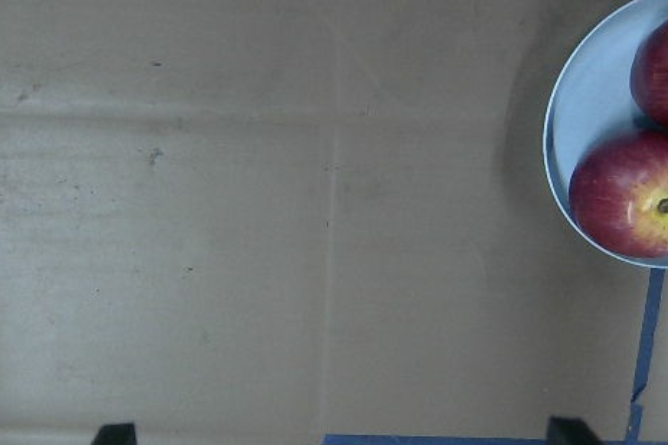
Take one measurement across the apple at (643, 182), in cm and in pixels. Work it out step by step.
Actual size ~ 7.7 cm
Edge pixels: (643, 130), (643, 257)
Size in pixels = 257 - 130 = 127 px
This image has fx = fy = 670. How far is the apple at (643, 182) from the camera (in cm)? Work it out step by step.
Distance = focal length * actual size / size in pixels = 670 * 7.7 / 127 = 40.6 cm
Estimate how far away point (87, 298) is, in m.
0.47
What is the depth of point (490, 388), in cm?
48.7
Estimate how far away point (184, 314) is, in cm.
47.4
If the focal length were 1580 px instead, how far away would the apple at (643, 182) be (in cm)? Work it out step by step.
Distance = focal length * actual size / size in pixels = 1580 * 7.7 / 127 = 95.8 cm
